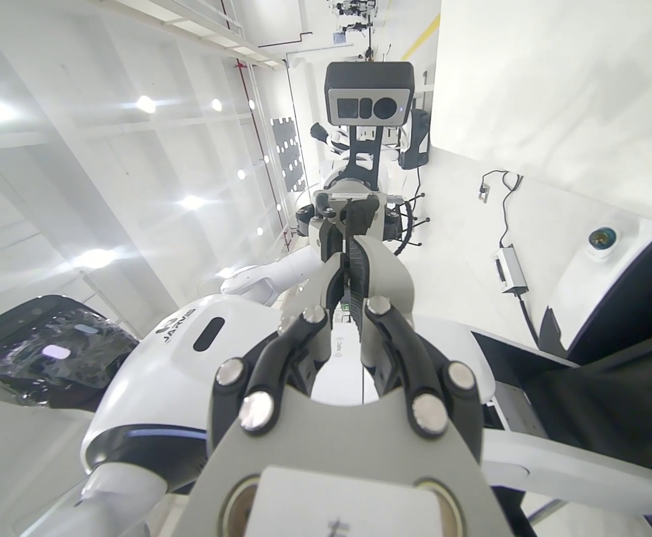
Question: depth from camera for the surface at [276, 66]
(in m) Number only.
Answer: 6.14

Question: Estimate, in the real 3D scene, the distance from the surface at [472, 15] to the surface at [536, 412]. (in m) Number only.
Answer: 0.82

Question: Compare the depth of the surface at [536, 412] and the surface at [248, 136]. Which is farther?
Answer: surface at [248, 136]

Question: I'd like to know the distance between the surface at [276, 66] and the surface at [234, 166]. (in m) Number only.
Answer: 3.08

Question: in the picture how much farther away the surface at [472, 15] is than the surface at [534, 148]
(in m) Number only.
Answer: 0.12

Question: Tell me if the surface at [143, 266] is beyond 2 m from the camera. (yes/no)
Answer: yes

